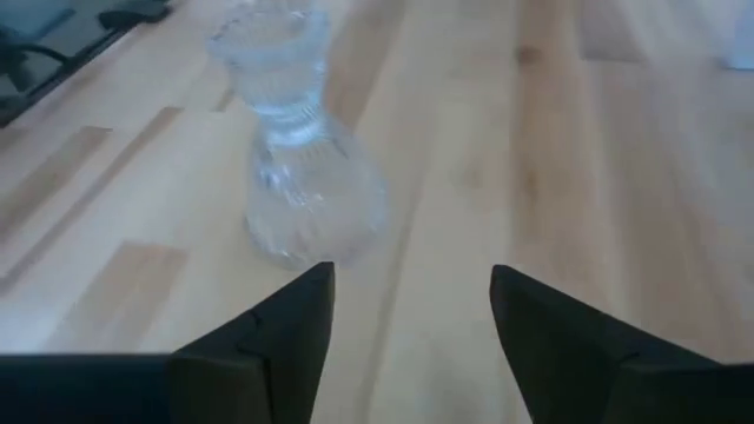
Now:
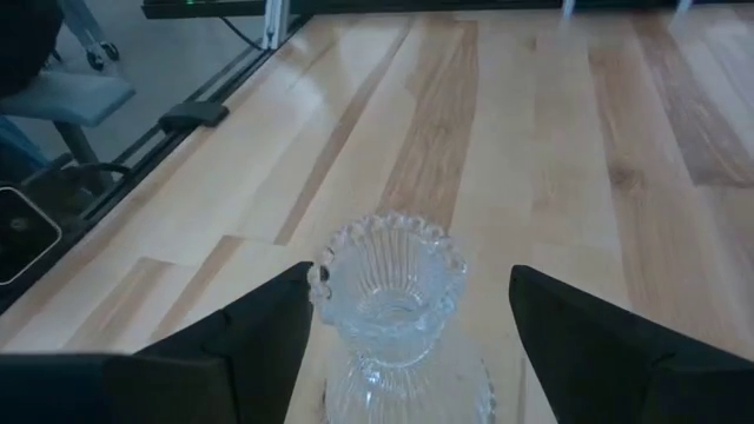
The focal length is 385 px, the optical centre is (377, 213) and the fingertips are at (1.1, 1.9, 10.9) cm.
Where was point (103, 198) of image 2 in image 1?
[44, 80]
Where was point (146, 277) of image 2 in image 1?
[87, 142]
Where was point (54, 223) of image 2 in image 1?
out of view
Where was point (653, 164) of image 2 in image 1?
[554, 46]
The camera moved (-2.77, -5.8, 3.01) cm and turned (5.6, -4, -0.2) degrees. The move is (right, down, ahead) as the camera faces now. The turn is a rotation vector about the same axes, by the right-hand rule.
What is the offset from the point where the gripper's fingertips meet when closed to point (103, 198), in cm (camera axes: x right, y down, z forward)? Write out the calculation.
Same point in image 1: (44, 80)
Lens distortion: small
Without the rotation = (44, 80) rotated by (-5.6, 4, 0.2) degrees = (97, 126)
Parallax in y = 126 - 198 = -72 px
Pixels from centre = 126 - 213 = -87 px
Depth = (focal length × move down - pixels from centre × move ahead) / parallax = (385 × (-5.8) - (-87) × 3.01) / (-72) = (-2233 - (-261.87)) / (-72) = -1971.13 / (-72) = 27.4 cm
Right of the camera ≈ -19.8 cm
Down from the camera ≈ -1.1 cm
Offset = (right, down, depth) - fingertips = (-19.8, -1.1, 27.4) - (1.1, 1.9, 10.9) = (-20.9, -3.0, 16.5) cm
Between the fingers? no
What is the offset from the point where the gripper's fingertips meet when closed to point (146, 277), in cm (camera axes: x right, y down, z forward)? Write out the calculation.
Same point in image 1: (87, 142)
Lens distortion: small
Without the rotation = (87, 142) rotated by (-5.6, 4, 0.2) degrees = (131, 182)
Parallax in y = 182 - 277 = -95 px
Pixels from centre = 182 - 213 = -31 px
Depth = (focal length × move down - pixels from centre × move ahead) / parallax = (385 × (-5.8) - (-31) × 3.01) / (-95) = (-2233 - (-93.31)) / (-95) = -2139.69 / (-95) = 22.5 cm
Right of the camera = (x - centre x) × depth / focal length = (146 - 377) × 22.5 / 385 = -13.5 cm
Down from the camera = (y - centre y) × depth / focal length = (277 - 213) × 22.5 / 385 = 3.7 cm
Offset = (right, down, depth) - fingertips = (-13.5, 3.7, 22.5) - (1.1, 1.9, 10.9) = (-14.6, 1.8, 11.6) cm
Between the fingers? no
